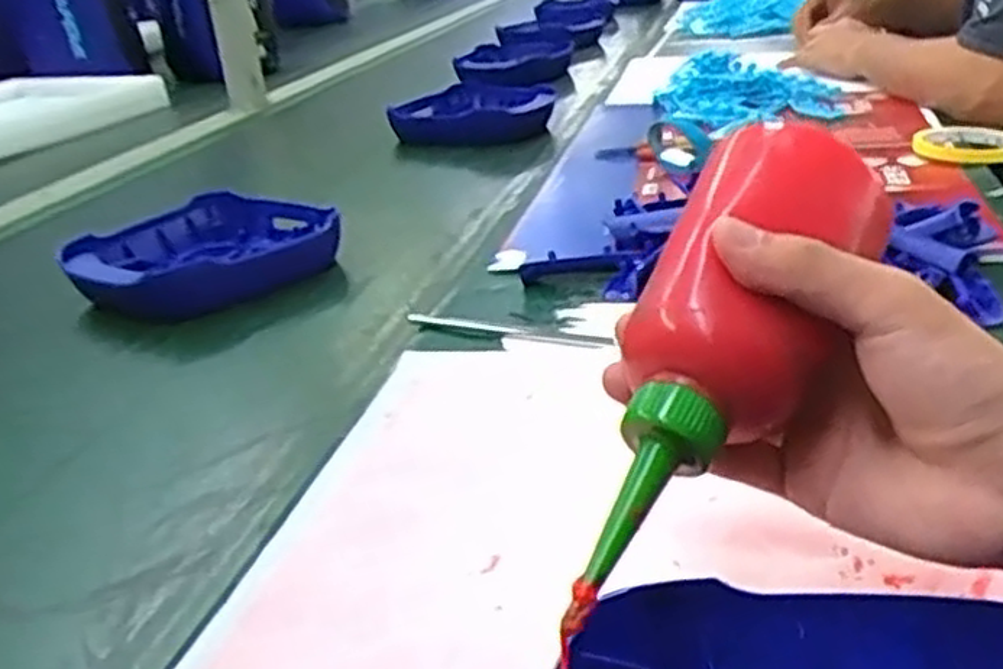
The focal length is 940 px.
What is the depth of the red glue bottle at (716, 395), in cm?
28.2
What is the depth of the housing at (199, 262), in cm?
75.9
